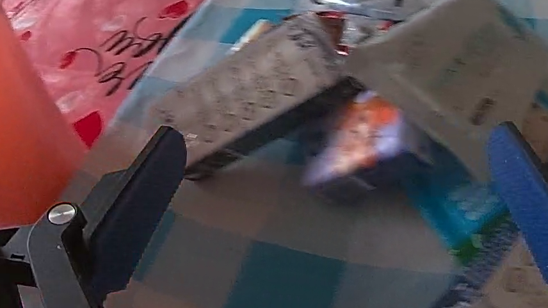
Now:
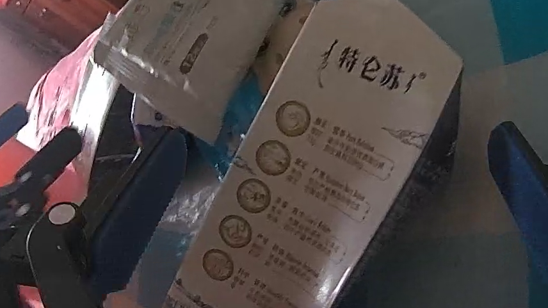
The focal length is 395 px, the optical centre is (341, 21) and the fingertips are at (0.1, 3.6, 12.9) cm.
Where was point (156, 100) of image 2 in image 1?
[440, 136]
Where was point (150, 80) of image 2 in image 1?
[431, 115]
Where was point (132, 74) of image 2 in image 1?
[409, 102]
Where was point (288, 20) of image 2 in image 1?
[532, 115]
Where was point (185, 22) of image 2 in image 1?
[468, 80]
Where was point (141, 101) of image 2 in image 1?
[418, 129]
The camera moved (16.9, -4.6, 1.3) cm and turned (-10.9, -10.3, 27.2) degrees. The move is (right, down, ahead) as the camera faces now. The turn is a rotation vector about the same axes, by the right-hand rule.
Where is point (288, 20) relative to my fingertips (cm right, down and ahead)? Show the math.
Match in image 1: (532, 115)
Lens distortion: too large to triangulate
Depth ≈ 16.7 cm
Right of the camera = (x - centre x) * depth / focal length = (288 - 341) * 16.7 / 395 = -2.2 cm
Down from the camera = (y - centre y) * depth / focal length = (20 - 21) * 16.7 / 395 = 0.0 cm
Offset = (right, down, depth) - fingertips = (-2.2, 0.0, 16.7) - (0.1, 3.6, 12.9) = (-2.3, -3.6, 3.8) cm
Between the fingers? no
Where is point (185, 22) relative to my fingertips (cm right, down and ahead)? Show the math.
Match in image 1: (468, 80)
Lens distortion: small
Corrected for the turn = (468, 80) rotated by (10.9, 10.3, -27.2) degrees = (547, -79)
Disparity in x = 547 - 185 = 362 px
Pixels from centre = 547 - 341 = 206 px
Depth = (focal length * move right - pixels from centre * move ahead) / disparity = (395 * 16.9 - 206 * 1.3) / 362 = (6675.5 - 267.8) / 362 = 6407.7 / 362 = 17.7 cm
Right of the camera ≈ -7.4 cm
Down from the camera ≈ 0.0 cm
Offset = (right, down, depth) - fingertips = (-7.4, 0.0, 17.7) - (0.1, 3.6, 12.9) = (-7.5, -3.6, 4.8) cm
Between the fingers? no
